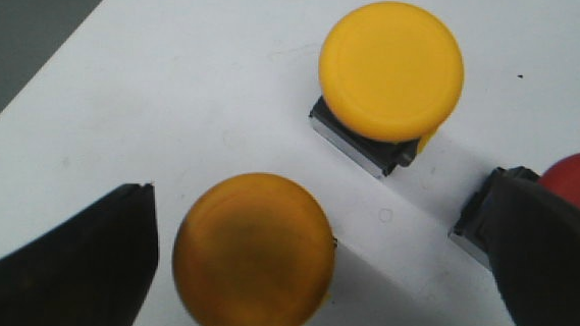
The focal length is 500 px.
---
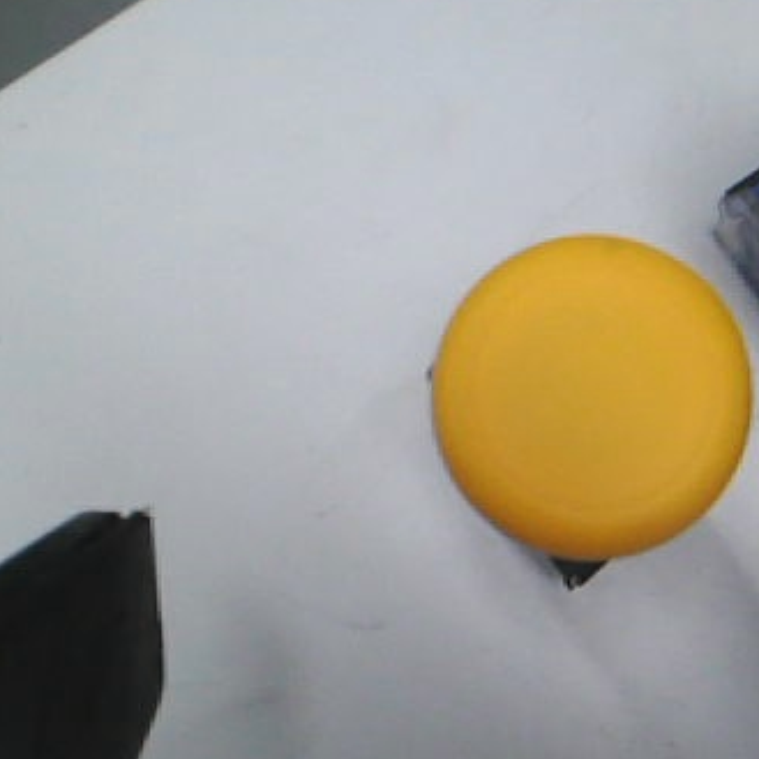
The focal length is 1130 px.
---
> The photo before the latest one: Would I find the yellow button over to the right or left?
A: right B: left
A
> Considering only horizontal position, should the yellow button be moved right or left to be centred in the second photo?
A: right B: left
B
